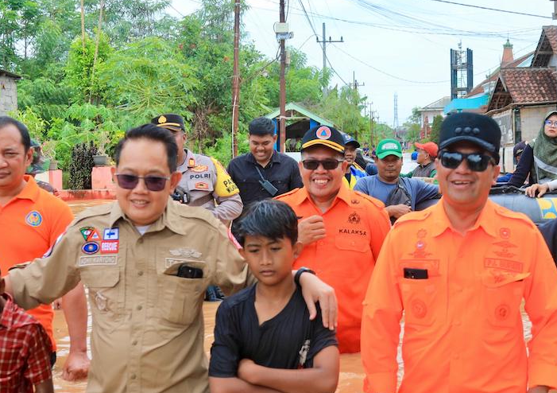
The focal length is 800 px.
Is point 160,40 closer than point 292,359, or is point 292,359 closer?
point 292,359

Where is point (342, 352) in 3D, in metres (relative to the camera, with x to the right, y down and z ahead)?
(0.43, 1.06, 5.44)

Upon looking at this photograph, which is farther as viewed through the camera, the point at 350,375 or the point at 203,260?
the point at 350,375

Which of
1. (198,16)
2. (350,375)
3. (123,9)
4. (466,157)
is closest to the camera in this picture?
(466,157)

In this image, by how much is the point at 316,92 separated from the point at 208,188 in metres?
66.2

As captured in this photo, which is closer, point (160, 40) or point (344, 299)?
point (344, 299)

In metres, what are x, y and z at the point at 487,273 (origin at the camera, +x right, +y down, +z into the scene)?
(0.91, 0.33, 3.46)

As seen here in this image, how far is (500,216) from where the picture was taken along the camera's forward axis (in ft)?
11.6

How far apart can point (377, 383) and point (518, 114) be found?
111 feet

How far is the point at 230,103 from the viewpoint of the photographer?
120 ft

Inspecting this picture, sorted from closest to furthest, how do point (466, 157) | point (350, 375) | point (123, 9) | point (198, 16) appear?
1. point (466, 157)
2. point (350, 375)
3. point (198, 16)
4. point (123, 9)

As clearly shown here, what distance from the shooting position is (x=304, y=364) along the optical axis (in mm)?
3612

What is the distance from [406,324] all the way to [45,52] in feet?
149

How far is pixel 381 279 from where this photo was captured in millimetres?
3640

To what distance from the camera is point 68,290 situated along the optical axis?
385cm

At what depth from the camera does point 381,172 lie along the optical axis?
7.76 meters

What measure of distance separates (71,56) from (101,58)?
50.9 inches

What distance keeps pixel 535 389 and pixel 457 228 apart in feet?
2.63

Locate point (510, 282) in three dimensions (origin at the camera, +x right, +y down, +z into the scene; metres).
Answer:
(1.01, 0.37, 3.44)

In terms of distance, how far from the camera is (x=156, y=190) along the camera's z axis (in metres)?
3.62

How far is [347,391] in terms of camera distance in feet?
15.8

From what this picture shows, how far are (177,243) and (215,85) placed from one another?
109 ft

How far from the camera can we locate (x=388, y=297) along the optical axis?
362 centimetres
